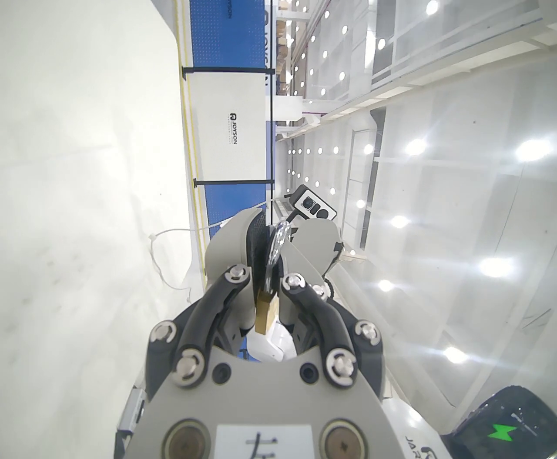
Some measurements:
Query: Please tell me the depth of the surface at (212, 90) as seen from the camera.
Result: Approx. 261 centimeters
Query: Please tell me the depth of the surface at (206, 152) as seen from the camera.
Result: Approx. 296 centimeters
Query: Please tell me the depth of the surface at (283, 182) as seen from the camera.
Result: Approx. 1029 centimeters
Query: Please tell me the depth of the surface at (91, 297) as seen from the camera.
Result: Approx. 22 centimeters
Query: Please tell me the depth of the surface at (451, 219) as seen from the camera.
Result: Approx. 555 centimeters
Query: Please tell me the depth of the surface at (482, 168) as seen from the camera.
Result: Approx. 466 centimeters
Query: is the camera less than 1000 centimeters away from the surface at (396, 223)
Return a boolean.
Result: True
